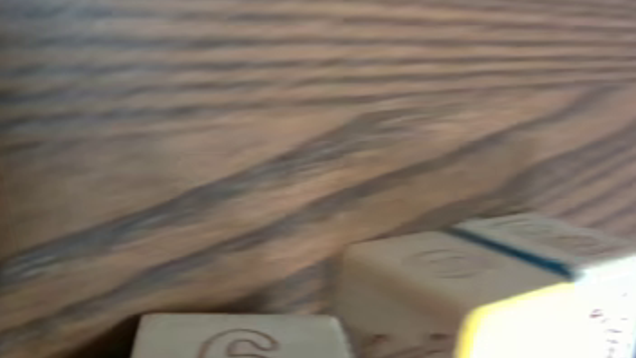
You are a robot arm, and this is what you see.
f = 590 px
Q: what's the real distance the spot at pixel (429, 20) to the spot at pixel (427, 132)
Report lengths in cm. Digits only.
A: 2.1
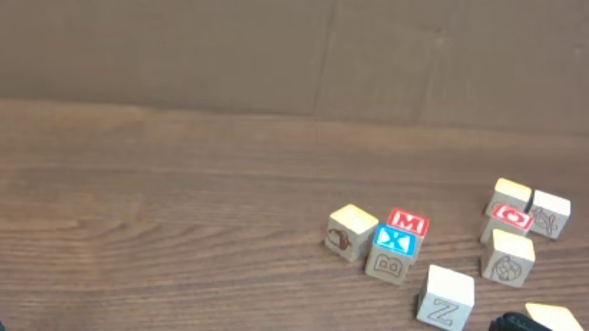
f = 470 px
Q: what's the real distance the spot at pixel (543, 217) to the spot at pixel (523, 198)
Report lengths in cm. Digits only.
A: 2.4
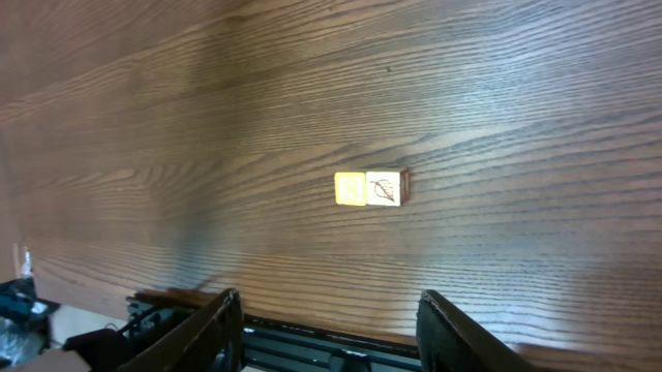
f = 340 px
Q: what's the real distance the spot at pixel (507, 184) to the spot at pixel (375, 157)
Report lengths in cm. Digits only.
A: 11.5
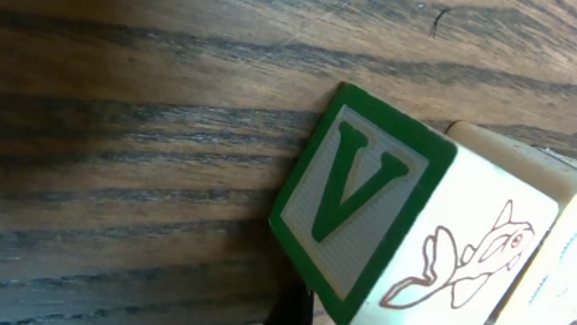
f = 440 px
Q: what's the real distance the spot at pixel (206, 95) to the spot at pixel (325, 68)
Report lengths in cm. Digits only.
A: 2.1
